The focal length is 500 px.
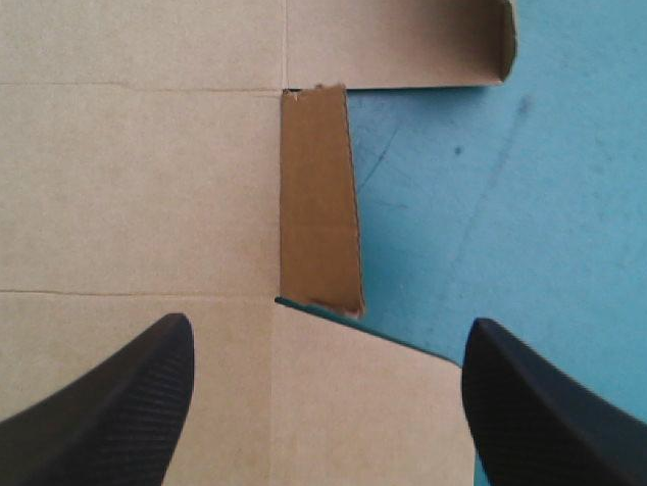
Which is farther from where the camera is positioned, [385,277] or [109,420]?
[385,277]

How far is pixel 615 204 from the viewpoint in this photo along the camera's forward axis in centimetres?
24.5

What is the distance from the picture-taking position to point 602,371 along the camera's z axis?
250mm

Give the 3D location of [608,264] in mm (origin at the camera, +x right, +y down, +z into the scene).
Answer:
(138, 10, 247)

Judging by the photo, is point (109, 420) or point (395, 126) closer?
point (109, 420)

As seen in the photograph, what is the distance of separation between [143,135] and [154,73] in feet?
0.10

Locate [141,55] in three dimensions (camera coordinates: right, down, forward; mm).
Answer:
(-89, -91, 243)

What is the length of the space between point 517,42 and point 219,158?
149 millimetres

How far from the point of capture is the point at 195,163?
24.6 centimetres

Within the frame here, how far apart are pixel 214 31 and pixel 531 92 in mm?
156

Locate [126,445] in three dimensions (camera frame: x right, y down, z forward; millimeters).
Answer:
(-33, 34, 87)

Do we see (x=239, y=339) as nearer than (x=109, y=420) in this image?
No

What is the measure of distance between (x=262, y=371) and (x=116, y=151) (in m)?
0.13

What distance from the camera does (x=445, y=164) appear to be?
0.803ft

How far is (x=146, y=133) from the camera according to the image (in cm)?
24.5

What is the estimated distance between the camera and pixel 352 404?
0.829ft

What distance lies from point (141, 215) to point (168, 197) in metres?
0.02

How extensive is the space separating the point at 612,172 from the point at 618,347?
0.09 metres

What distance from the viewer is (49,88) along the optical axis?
245 millimetres

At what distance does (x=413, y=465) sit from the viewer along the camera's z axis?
254 millimetres

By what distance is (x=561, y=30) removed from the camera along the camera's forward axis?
0.24m
